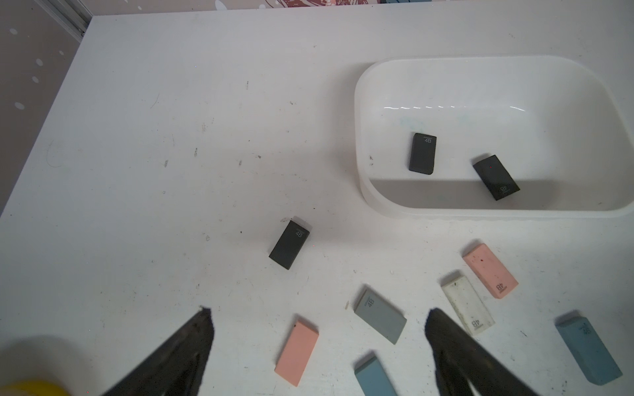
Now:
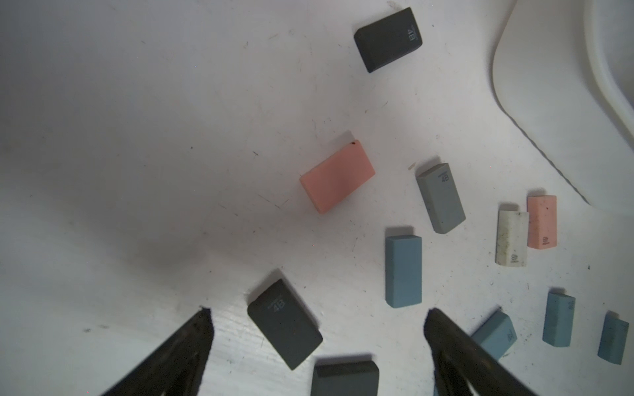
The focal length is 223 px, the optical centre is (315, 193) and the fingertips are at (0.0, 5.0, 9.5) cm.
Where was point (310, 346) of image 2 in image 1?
out of view
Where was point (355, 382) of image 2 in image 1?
out of view
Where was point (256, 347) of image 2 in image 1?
out of view
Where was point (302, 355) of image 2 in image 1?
out of view
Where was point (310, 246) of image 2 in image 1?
out of view
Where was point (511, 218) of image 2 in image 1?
[450, 292]
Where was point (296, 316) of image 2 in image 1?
out of view
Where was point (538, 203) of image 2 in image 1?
[470, 261]
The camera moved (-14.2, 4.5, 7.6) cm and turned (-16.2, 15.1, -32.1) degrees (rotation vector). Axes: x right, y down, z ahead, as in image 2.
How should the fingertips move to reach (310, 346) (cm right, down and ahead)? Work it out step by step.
Match in image 1: out of view, so can't triangulate
Depth by eye ≈ 13.5 cm
Right of the camera ≈ -0.3 cm
Down from the camera ≈ 8.7 cm
From the fingertips = (right, down, depth) - fingertips = (-0.3, 8.7, 13.5) - (0.0, 5.0, 9.5) = (-0.3, 3.7, 4.0) cm
If I closed now, would that point be between the fingertips? no
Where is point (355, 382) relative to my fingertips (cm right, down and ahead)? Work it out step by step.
Match in image 1: out of view, so can't triangulate
Depth by eye ≈ 14.5 cm
Right of the camera ≈ 2.6 cm
Down from the camera ≈ 11.6 cm
From the fingertips = (right, down, depth) - fingertips = (2.6, 11.6, 14.5) - (0.0, 5.0, 9.5) = (2.6, 6.6, 5.0) cm
If I closed now, would that point be between the fingertips? no
